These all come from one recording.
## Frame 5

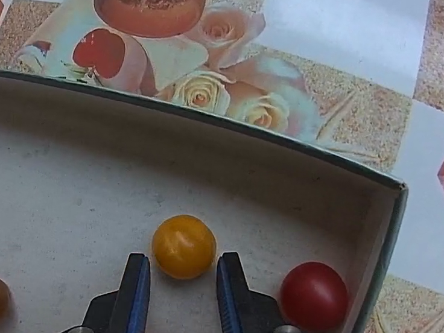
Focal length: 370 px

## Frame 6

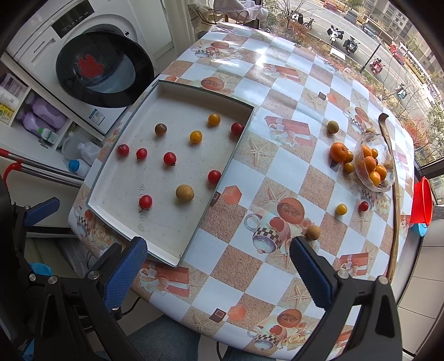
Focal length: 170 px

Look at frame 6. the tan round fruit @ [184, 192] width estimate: 1.1 inches.
